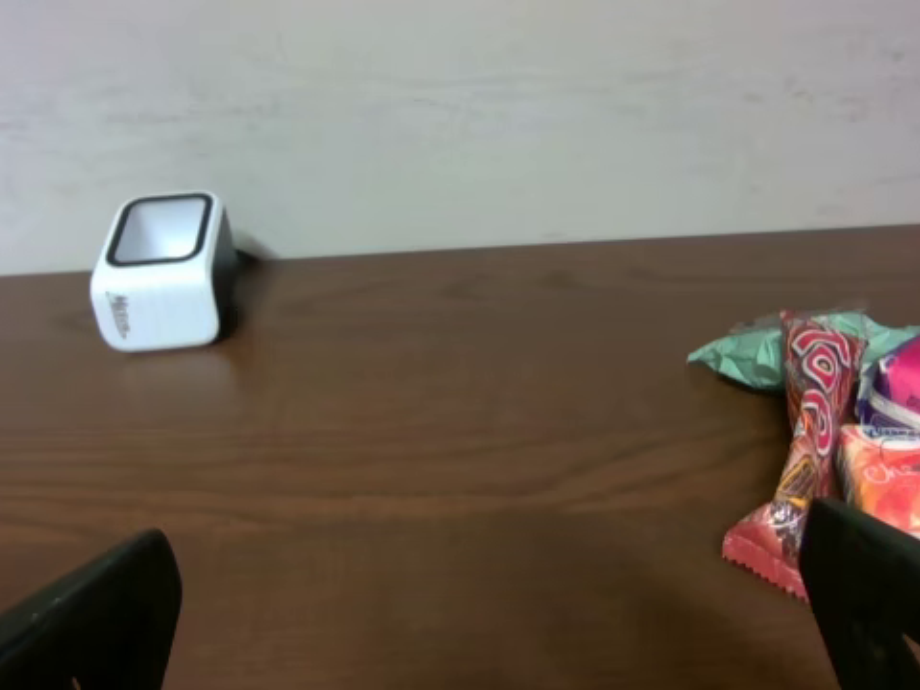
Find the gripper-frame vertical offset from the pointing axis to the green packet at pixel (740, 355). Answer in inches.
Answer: For the arm to point straight at the green packet at pixel (740, 355), its up/down shift in the gripper's own frame is 4in down.
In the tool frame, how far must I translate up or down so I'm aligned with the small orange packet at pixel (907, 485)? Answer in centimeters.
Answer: The up/down offset of the small orange packet at pixel (907, 485) from the tool axis, in the tool frame, is 11cm down.
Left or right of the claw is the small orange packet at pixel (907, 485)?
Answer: My answer: right.
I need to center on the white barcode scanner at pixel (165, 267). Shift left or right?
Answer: Left, as far as I can tell.
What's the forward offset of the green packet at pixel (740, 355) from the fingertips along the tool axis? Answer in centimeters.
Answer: Still 28cm.
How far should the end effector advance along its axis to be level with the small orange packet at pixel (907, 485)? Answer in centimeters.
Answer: About 16cm along the axis.
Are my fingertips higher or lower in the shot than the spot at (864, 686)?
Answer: The fingertips are higher in the shot.
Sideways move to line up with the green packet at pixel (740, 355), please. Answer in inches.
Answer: Close to 7in to the right.
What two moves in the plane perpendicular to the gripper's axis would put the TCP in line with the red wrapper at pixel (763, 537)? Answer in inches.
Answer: The sideways and vertical offset from the gripper's axis to the red wrapper at pixel (763, 537) is 5in to the right and 5in down.
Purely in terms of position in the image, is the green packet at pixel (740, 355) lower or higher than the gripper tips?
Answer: The green packet at pixel (740, 355) is higher in the image.
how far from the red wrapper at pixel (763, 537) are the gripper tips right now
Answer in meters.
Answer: Looks like 0.23m.
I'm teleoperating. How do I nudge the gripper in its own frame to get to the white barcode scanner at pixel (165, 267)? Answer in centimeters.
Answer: It's 22cm to the left, 6cm down and 34cm forward.
